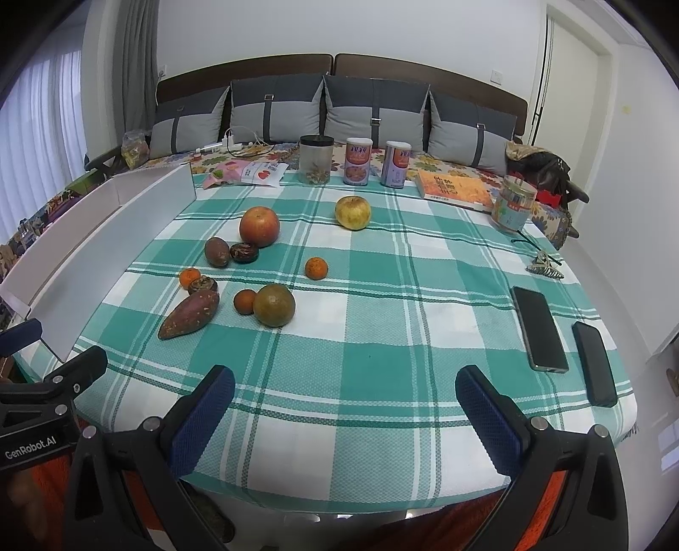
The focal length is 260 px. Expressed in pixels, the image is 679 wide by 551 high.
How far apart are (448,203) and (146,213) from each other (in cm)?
68.3

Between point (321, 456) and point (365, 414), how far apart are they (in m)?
0.059

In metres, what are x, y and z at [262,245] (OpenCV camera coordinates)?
(-0.130, -0.073, 0.400)

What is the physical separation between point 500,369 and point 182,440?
1.065 feet

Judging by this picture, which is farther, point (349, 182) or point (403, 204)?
point (349, 182)

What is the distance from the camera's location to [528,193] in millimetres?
449

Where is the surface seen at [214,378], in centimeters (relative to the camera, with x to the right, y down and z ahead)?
(-5.2, 3.5, 9.3)

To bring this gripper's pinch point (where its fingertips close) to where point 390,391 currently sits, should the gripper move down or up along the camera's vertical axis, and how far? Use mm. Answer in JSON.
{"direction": "down", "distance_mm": 66}

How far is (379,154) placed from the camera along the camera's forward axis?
1.185 meters

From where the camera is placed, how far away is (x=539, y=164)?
3.299 ft

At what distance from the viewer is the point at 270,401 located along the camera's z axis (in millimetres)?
232

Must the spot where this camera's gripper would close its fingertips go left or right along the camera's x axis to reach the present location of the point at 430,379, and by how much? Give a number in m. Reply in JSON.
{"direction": "right", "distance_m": 0.093}

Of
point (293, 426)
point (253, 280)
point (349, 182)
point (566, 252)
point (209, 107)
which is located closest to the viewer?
point (293, 426)

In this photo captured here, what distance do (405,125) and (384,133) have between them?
13.0cm

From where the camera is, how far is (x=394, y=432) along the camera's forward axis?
21.8 cm

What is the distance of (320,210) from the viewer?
20.32 inches

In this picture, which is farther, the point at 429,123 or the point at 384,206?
the point at 429,123

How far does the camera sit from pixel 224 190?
58.6 centimetres

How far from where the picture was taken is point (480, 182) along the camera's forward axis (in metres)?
0.657

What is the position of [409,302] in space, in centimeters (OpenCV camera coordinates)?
(8.9, 1.5, 34.4)

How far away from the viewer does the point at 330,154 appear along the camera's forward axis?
1.926 ft

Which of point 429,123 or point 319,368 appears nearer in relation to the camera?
point 319,368

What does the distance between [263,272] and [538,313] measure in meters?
0.435

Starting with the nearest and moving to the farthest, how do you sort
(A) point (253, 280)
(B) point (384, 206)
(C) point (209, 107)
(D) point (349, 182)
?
(A) point (253, 280) < (B) point (384, 206) < (D) point (349, 182) < (C) point (209, 107)

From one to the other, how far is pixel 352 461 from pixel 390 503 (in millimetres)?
57

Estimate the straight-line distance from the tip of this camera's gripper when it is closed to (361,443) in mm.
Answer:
131

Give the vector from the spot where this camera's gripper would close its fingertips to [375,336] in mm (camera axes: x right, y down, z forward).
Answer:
(36, 17, 171)
